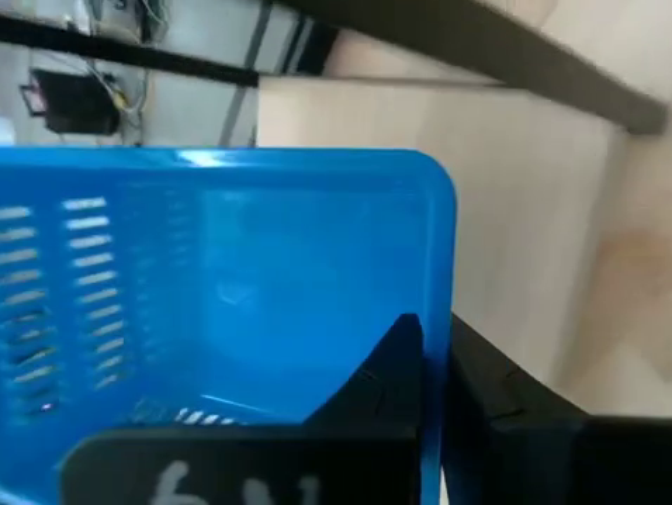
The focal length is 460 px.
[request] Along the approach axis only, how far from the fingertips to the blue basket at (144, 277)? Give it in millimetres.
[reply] 73 millimetres.
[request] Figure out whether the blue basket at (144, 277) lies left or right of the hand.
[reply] Left.
